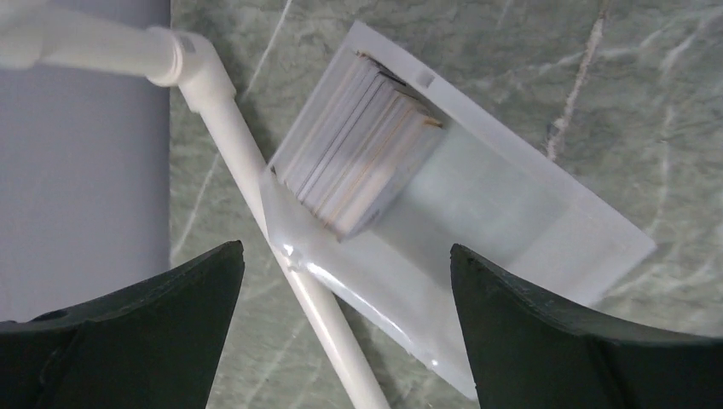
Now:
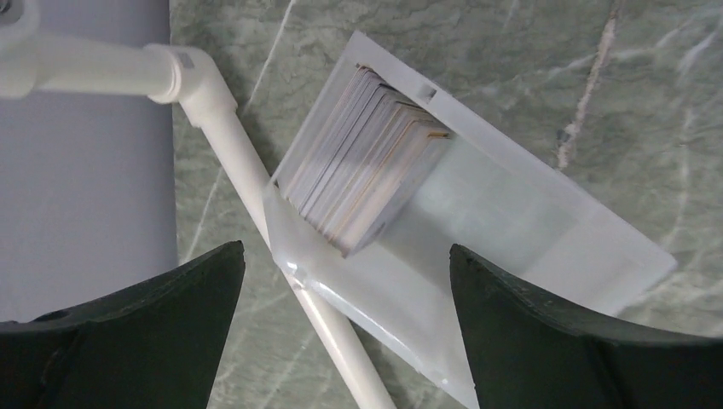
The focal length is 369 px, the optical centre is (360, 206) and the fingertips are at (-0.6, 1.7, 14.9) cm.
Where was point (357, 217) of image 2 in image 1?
[352, 203]
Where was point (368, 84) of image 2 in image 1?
[367, 72]
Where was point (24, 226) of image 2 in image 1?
[17, 204]
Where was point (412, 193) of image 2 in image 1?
[406, 182]
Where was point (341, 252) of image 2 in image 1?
[336, 237]
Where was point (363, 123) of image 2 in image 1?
[361, 111]
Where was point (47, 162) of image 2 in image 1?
[42, 140]
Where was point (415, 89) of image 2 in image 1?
[414, 73]
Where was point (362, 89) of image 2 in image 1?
[361, 76]
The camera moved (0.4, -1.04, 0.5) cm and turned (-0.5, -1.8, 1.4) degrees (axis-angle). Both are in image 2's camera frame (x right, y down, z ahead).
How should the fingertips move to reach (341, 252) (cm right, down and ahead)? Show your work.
Match in image 1: (336, 237)
Lens distortion: small
Without the rotation = (336, 237) rotated by (0.5, 1.8, -1.4) degrees = (348, 234)
Shift in y = 234 − 252 = -18 px
Pixels from centre = 234 − 206 = 28 px
Depth = (focal length × move down − pixels from centre × move ahead) / shift = (369 × (-1.04) − 28 × 0.5) / (-18) = (-383.76 − 14) / (-18) = -397.76 / (-18) = 22.1 cm
Right of the camera = (x − centre x) × depth / focal length = (341 − 360) × 22.1 / 369 = -1.1 cm
Down from the camera = (y − centre y) × depth / focal length = (252 − 206) × 22.1 / 369 = 2.8 cm
From the fingertips = (right, down, depth) − fingertips = (-1.1, 2.8, 22.1) − (-0.6, 1.7, 14.9) = (-0.5, 1.1, 7.2) cm
Between the fingers? no
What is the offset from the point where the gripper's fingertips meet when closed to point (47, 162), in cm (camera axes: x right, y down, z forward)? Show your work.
Match in image 1: (42, 140)
Lens distortion: small
Without the rotation = (42, 140) rotated by (0.5, 1.8, -1.4) degrees = (60, 146)
Shift in y = 146 − 162 = -16 px
Pixels from centre = 146 − 206 = -60 px
Depth = (focal length × move down − pixels from centre × move ahead) / shift = (369 × (-1.04) − (-60) × 0.5) / (-16) = (-383.76 − (-30)) / (-16) = -353.76 / (-16) = 22.1 cm
Right of the camera ≈ -19.0 cm
Down from the camera ≈ -2.7 cm
From the fingertips = (right, down, depth) − fingertips = (-19.0, -2.7, 22.1) − (-0.6, 1.7, 14.9) = (-18.4, -4.4, 7.2) cm
Between the fingers? no
